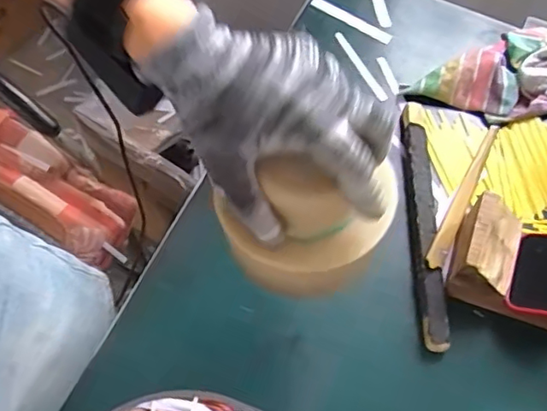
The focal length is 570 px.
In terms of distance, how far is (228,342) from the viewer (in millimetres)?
496

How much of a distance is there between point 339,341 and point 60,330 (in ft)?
0.830

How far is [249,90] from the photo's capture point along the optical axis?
0.999ft

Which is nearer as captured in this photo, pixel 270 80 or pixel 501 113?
pixel 270 80

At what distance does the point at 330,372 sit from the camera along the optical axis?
493mm

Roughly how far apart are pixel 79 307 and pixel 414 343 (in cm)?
31.9

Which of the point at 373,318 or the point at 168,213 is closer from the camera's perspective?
the point at 373,318

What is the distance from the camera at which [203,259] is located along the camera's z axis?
0.501 metres

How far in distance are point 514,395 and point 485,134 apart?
27.8 cm

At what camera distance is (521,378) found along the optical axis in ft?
1.659

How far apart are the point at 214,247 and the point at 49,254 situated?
16.5cm

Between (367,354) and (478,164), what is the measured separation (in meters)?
0.241

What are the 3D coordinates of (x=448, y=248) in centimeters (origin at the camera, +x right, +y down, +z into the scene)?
(16.5, 4.1, 53.4)

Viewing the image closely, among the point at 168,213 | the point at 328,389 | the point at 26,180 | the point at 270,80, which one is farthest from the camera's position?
the point at 168,213

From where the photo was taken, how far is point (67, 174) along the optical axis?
82.7 cm

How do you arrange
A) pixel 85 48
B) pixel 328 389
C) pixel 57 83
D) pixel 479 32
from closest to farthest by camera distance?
pixel 85 48 → pixel 328 389 → pixel 479 32 → pixel 57 83

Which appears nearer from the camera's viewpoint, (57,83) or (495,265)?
(495,265)

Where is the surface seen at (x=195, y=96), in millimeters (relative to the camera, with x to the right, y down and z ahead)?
(-43, -60, 315)

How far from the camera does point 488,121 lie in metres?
0.634

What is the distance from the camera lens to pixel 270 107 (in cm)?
30.3

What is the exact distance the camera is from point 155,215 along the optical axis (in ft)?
3.550

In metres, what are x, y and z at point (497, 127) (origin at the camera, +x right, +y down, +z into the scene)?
(0.249, -0.087, 0.630)

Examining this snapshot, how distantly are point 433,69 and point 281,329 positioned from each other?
1.121 feet
